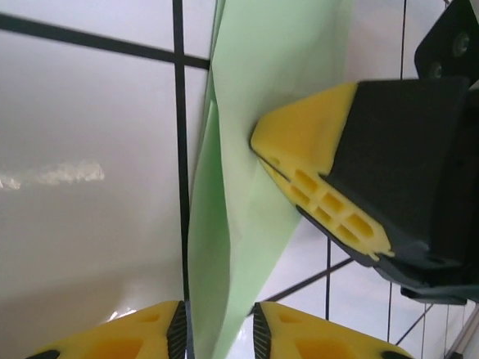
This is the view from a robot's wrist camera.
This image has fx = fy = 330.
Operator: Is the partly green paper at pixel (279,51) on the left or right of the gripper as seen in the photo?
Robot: right
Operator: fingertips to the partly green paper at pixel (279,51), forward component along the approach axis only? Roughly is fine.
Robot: 8 centimeters
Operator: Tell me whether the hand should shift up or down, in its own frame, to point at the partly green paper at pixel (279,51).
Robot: up
